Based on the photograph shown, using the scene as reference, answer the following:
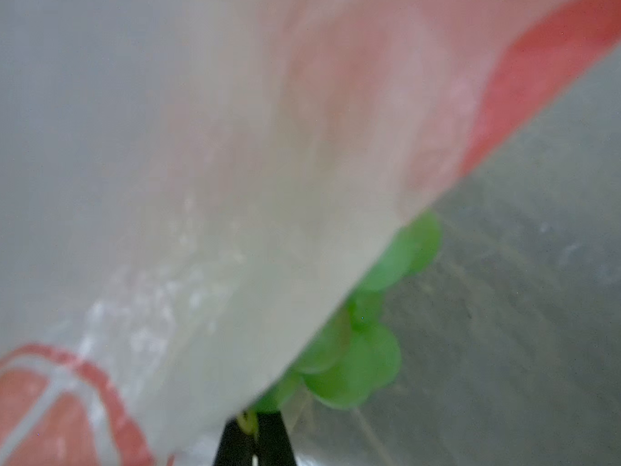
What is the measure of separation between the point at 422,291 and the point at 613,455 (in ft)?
0.211

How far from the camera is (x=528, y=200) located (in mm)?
116

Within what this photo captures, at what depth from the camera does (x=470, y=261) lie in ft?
0.380

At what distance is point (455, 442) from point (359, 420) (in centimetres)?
3.0

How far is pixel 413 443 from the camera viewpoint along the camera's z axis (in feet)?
0.365

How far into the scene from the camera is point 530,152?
4.60 inches

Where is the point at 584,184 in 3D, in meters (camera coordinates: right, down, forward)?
(0.086, -0.015, 0.115)

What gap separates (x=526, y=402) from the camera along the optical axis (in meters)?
0.110

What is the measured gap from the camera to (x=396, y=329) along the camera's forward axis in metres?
0.116

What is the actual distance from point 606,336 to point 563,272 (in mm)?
20

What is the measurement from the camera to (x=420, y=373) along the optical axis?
0.113 metres

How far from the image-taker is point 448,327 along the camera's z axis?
0.375 ft

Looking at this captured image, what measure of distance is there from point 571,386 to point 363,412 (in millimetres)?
62

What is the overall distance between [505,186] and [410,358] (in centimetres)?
6.4

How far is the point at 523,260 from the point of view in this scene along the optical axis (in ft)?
0.375

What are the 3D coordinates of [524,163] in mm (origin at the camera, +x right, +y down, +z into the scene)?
(70, -22, 117)

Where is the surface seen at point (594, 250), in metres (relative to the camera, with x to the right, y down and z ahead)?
(0.087, 0.005, 0.113)
